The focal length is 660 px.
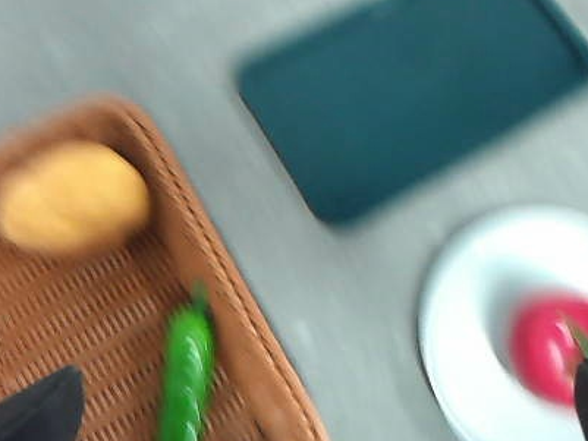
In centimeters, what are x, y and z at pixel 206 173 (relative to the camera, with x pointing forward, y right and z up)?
(52.1, -6.8, 3.6)

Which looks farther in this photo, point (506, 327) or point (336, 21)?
point (336, 21)

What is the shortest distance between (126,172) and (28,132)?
2.73 inches

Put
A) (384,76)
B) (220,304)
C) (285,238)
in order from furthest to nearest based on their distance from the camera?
1. (384,76)
2. (285,238)
3. (220,304)

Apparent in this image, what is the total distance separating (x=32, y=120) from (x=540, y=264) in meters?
0.406

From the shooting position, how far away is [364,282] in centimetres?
49.0

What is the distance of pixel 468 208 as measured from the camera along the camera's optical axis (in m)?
0.508

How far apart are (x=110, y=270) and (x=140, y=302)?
0.108 feet

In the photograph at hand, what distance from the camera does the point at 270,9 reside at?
0.574m

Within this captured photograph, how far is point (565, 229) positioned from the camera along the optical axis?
19.08 inches

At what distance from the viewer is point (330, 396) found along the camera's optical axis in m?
0.462

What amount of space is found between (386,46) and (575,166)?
18.3 centimetres

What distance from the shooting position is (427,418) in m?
0.457

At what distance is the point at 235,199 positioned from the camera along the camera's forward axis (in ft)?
1.684

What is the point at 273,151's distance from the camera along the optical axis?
1.728 ft

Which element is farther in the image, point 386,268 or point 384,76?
point 384,76

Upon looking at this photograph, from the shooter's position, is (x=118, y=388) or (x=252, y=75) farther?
(x=252, y=75)

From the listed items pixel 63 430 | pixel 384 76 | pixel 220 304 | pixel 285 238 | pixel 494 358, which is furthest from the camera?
pixel 384 76

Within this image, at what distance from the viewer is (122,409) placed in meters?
0.451

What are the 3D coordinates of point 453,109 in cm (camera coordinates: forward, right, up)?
(53.3, 12.9, 9.0)

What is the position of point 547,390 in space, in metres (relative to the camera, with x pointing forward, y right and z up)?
(0.437, 0.170, -0.114)

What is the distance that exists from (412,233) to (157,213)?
0.619 feet

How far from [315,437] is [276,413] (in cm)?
3.4
